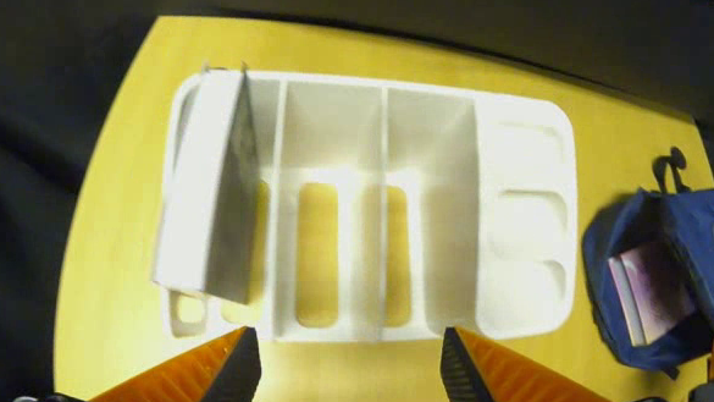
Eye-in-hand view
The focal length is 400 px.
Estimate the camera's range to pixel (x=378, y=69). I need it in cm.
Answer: approximately 52.7 centimetres
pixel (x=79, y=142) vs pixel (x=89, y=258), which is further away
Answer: pixel (x=79, y=142)
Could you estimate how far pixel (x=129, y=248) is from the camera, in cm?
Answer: approximately 40.4 centimetres
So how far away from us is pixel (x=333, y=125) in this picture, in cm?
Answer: approximately 37.3 centimetres
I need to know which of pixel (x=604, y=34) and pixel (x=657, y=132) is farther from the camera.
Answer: pixel (x=657, y=132)
